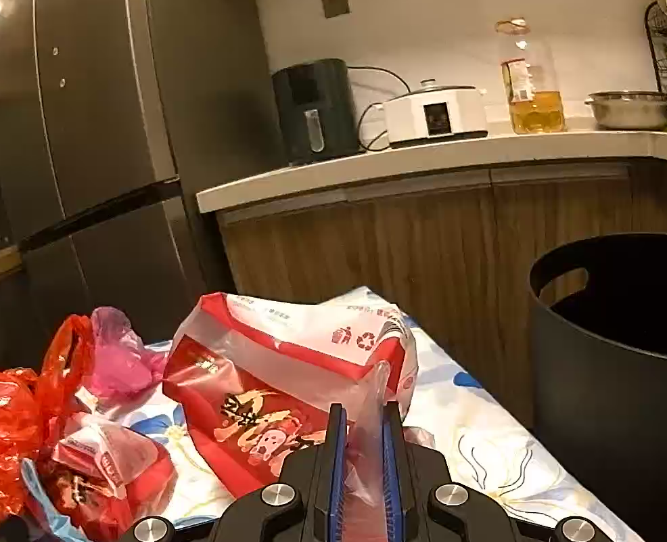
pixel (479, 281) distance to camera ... 817 millimeters
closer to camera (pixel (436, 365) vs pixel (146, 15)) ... Pixel (436, 365)
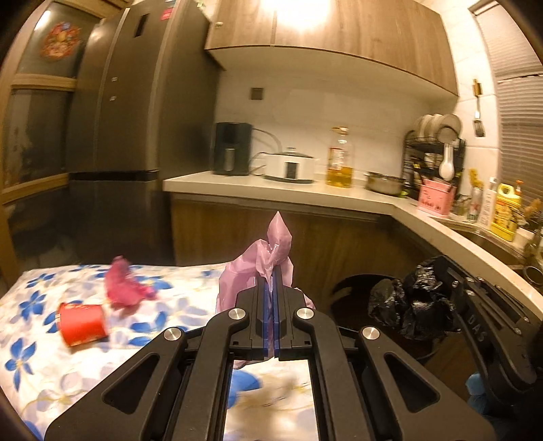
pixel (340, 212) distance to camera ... 819 millimeters
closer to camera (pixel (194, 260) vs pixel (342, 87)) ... Pixel (194, 260)
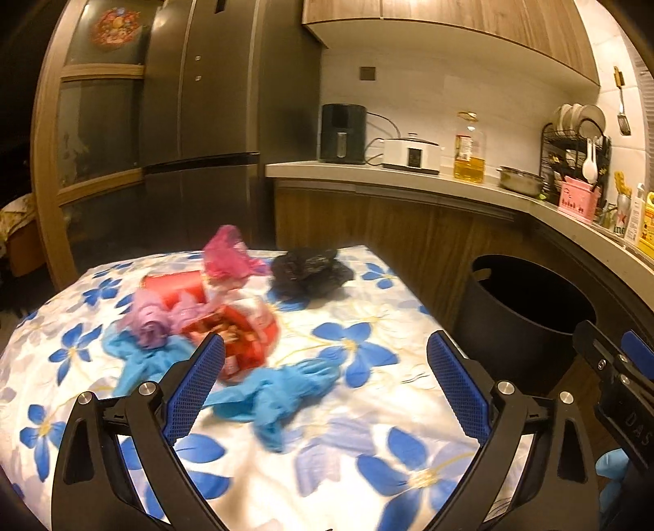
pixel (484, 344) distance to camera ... 250 millimeters
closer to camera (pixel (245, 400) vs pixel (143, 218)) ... Pixel (245, 400)
